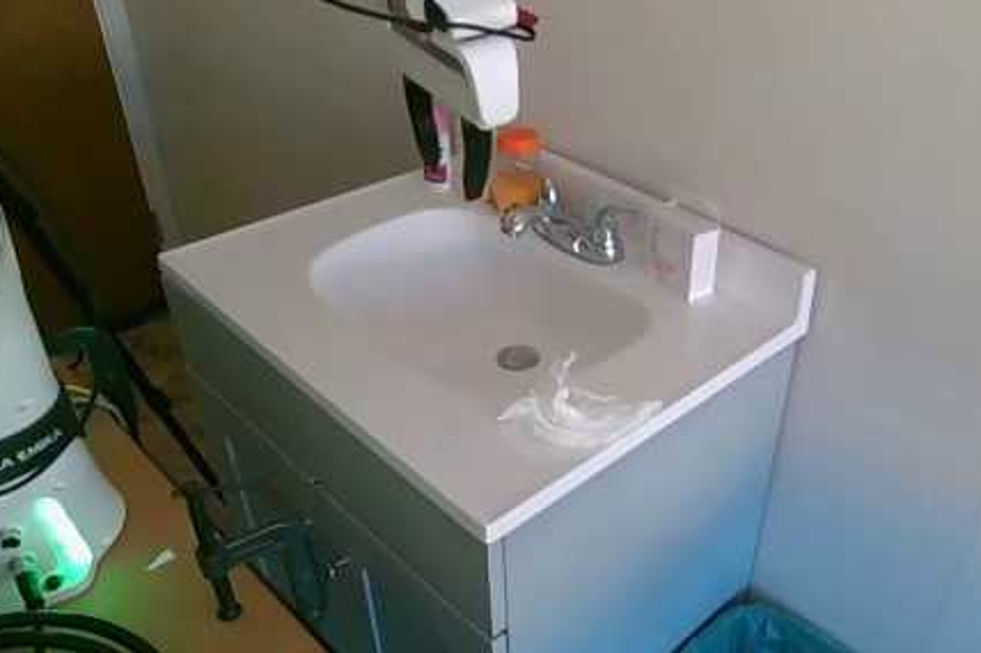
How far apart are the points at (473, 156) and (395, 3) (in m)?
0.146
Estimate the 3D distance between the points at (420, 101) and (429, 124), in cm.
2.7
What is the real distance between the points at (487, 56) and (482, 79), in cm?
1.9
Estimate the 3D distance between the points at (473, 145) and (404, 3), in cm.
13.4
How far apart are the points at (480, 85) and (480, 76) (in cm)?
0.7
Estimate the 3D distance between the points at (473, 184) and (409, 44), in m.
0.139
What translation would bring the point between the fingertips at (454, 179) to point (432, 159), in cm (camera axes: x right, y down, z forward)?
-2.7, -2.5, 1.9
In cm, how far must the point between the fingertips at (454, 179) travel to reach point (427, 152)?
4.4
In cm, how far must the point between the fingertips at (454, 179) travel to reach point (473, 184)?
5.4
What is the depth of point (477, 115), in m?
0.776
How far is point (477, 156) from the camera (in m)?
0.845
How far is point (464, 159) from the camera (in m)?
0.849
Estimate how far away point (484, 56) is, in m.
0.748
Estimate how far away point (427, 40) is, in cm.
80.8
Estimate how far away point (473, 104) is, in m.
0.776
